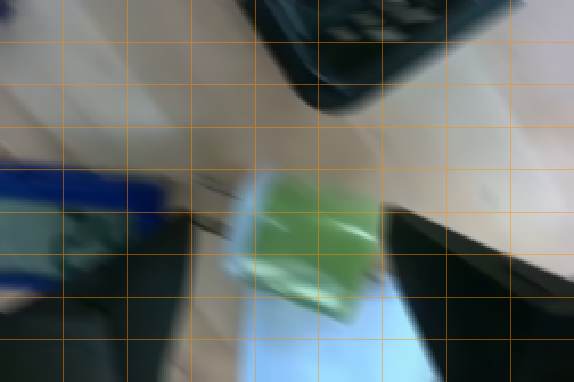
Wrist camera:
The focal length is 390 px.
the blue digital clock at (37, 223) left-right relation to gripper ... Left
